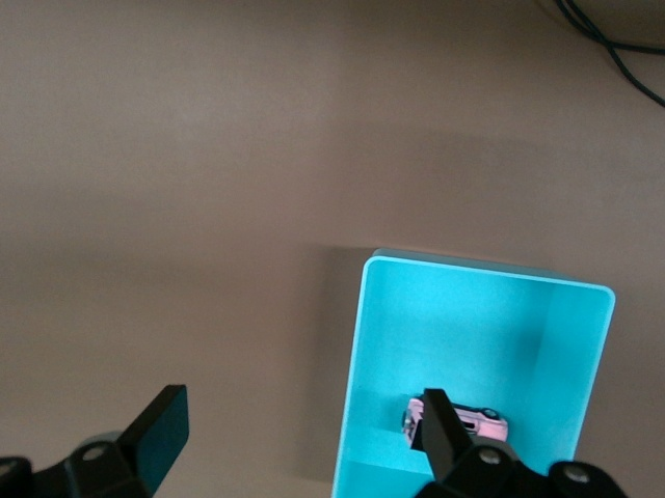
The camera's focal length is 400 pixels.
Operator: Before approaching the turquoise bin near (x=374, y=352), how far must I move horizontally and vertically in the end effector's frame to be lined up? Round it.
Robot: right by 6cm; down by 11cm
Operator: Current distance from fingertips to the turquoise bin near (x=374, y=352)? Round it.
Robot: approximately 36cm
